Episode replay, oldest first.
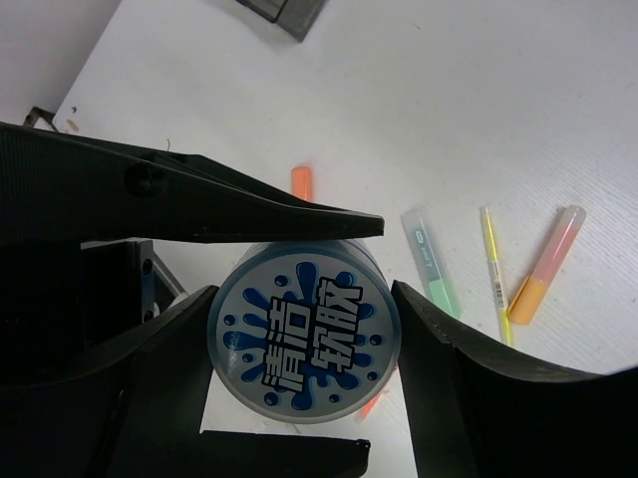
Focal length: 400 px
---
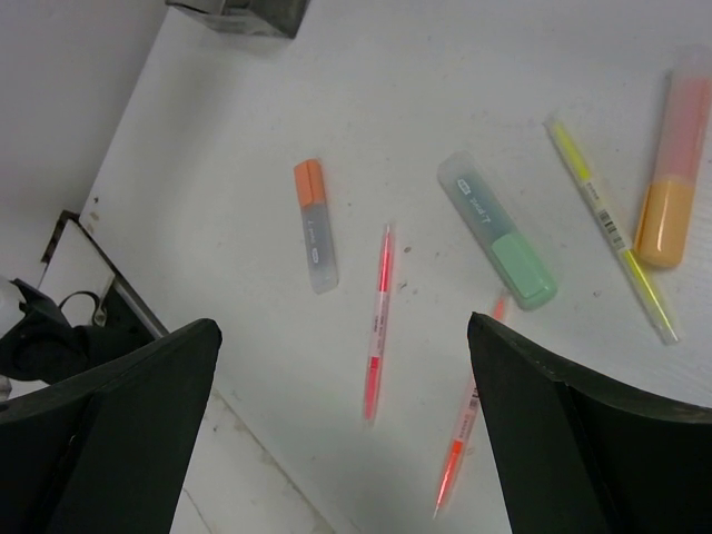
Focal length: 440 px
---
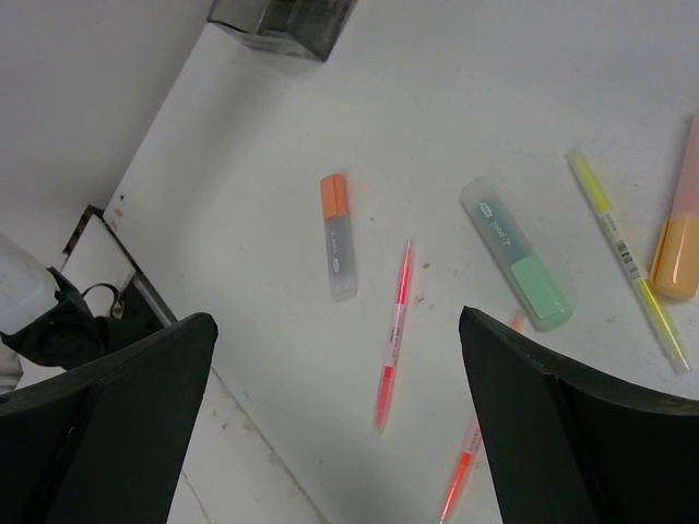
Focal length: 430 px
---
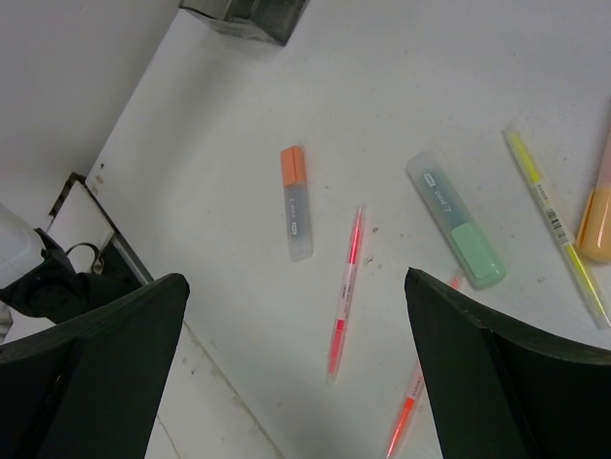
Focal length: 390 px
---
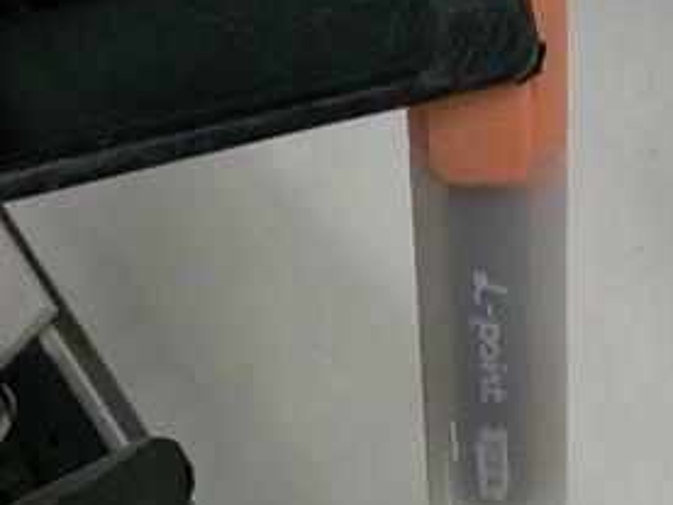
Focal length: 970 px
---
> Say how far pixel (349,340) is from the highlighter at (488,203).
around 27.5 centimeters
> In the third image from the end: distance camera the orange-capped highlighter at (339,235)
around 38.2 centimeters
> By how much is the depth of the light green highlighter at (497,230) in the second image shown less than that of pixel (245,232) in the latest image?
17.6 centimeters
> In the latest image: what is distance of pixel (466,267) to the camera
around 14.5 centimeters
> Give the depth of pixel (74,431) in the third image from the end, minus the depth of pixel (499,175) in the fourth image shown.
-21.0 centimeters
